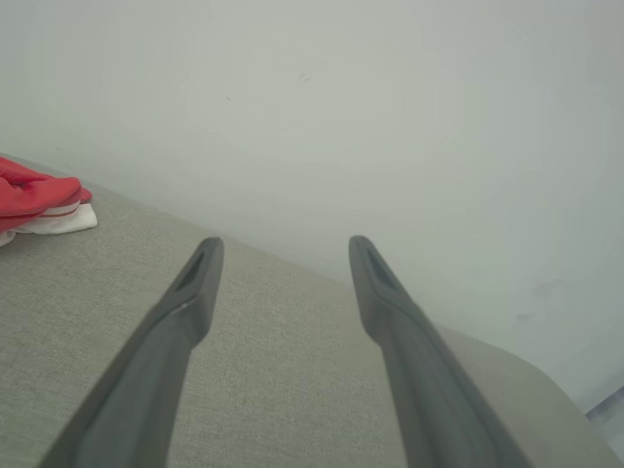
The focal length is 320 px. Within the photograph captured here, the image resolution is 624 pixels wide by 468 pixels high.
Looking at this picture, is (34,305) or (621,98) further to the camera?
(621,98)

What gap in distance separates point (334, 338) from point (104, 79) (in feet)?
1.881

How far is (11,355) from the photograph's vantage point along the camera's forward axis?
0.205 metres

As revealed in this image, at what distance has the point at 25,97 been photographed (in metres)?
0.527

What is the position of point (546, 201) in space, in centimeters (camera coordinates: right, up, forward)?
(50.0, 6.9, 68.8)

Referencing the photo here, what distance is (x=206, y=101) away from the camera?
1.815 ft

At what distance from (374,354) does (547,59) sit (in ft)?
1.960

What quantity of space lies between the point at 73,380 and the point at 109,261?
0.134m

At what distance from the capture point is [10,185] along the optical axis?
24.6 centimetres

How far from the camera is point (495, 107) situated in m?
0.591

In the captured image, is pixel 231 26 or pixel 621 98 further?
pixel 621 98

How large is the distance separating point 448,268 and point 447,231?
3.95 inches

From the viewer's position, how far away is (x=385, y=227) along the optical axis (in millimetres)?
690

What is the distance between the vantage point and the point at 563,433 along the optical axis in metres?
0.475

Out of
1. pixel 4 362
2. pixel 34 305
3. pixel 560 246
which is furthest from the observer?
pixel 560 246

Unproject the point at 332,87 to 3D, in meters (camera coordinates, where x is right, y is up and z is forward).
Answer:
(0.036, 0.260, 0.557)

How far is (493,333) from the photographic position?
2.796 feet

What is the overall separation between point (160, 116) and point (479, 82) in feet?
1.903

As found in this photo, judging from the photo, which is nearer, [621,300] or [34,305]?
[34,305]

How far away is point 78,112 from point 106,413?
0.679 m

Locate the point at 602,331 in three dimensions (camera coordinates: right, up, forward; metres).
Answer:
(0.797, -0.267, 0.881)

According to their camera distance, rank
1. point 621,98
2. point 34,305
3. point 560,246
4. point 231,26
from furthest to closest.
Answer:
point 560,246 → point 621,98 → point 231,26 → point 34,305

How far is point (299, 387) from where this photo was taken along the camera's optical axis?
0.303 m
